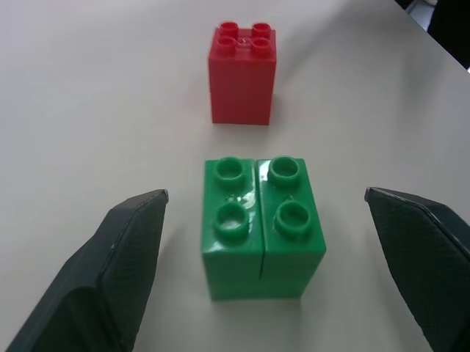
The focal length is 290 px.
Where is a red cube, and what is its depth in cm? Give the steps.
Location: (242, 55)
Endpoints: (240, 123), (243, 28)
Apparent size = √((243 - 240)² + (123 - 28)²) = 95 px
Actual size ≈ 4.8 cm
Depth = focal length × actual size / apparent size = 290 × 4.8 / 95 = 14.7 cm
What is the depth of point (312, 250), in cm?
7.4
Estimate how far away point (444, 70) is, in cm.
19.4
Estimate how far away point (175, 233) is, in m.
0.110
